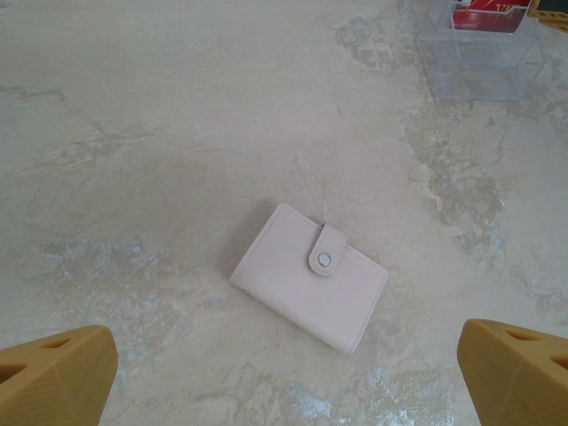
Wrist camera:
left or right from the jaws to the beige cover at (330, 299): Right
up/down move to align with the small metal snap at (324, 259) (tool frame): Down: 76 mm
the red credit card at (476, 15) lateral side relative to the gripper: Right
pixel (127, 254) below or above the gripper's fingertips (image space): Above
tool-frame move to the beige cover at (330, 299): Right: 35 mm, down: 100 mm, forward: 133 mm
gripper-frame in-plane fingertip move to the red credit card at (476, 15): Right: 206 mm, up: 99 mm
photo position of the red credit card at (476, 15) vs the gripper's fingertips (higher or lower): Higher
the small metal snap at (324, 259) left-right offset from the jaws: Right: 31 mm
